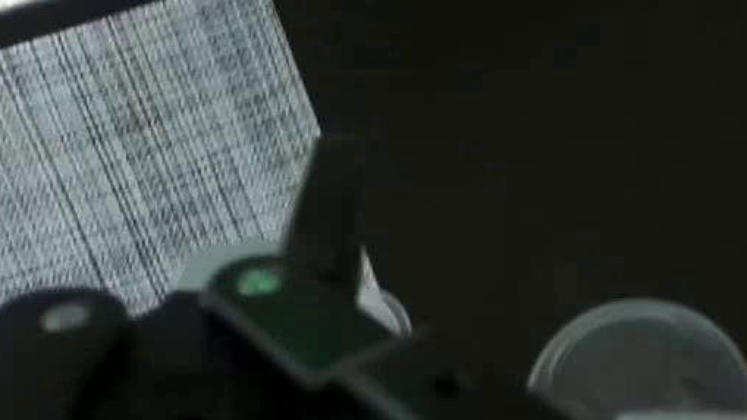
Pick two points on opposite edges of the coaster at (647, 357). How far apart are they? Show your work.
Actual span: about 8.2 cm
Edge pixels: (532, 367), (741, 352)
Span in pixels = sqrt((741 - 532)^2 + (367 - 352)^2) = 210 px
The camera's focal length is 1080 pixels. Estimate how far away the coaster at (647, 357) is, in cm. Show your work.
Distance from the camera = focal length * actual span / span in pixels = 1080 * 8.2 / 210 = 42.2 cm
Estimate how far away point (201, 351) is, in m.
0.111
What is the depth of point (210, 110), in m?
0.422
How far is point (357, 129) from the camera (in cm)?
42.7
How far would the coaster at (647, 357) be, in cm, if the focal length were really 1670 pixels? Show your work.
Distance from the camera = focal length * actual span / span in pixels = 1670 * 8.2 / 210 = 65.2 cm
